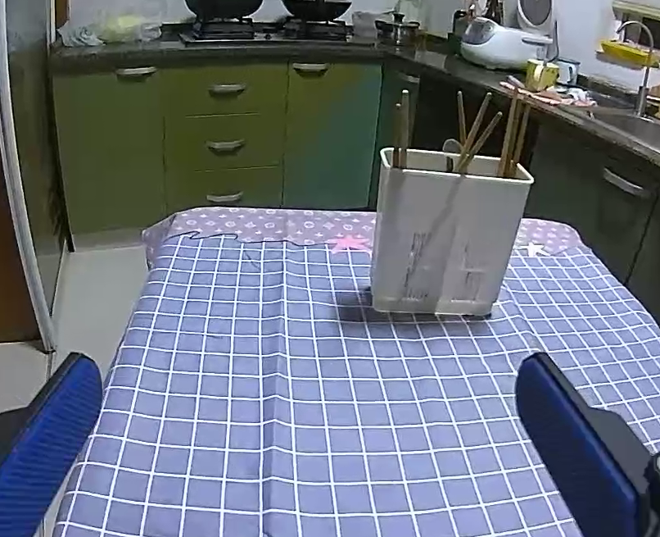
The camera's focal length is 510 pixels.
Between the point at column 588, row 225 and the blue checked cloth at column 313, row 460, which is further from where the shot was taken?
the point at column 588, row 225
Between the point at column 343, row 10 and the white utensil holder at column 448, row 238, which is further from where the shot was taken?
the point at column 343, row 10
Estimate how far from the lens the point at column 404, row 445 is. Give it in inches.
about 14.8 in
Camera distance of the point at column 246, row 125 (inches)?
about 73.1 in
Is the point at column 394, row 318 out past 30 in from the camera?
no
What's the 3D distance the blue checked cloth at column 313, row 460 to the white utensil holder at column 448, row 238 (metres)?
about 0.244 m
